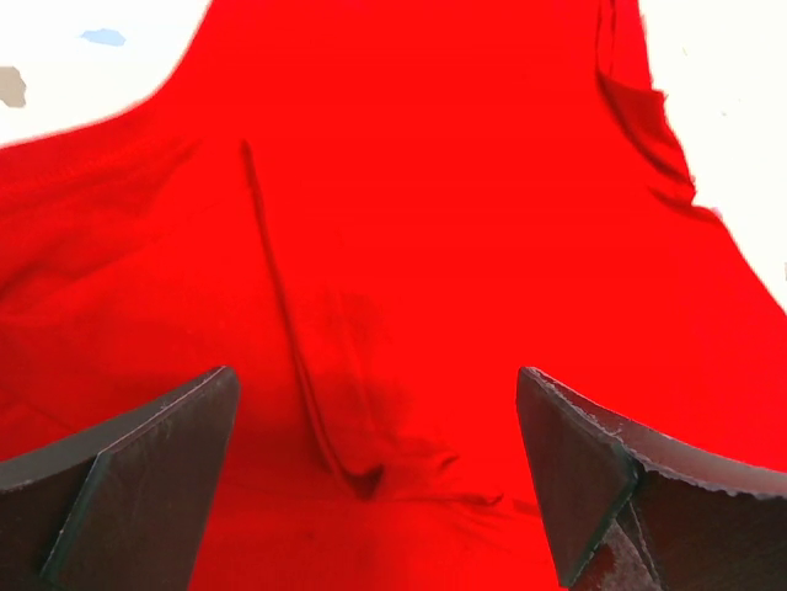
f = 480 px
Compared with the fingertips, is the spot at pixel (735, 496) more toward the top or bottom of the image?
bottom
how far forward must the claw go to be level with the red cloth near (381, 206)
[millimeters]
100 mm
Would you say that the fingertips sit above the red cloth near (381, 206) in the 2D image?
no
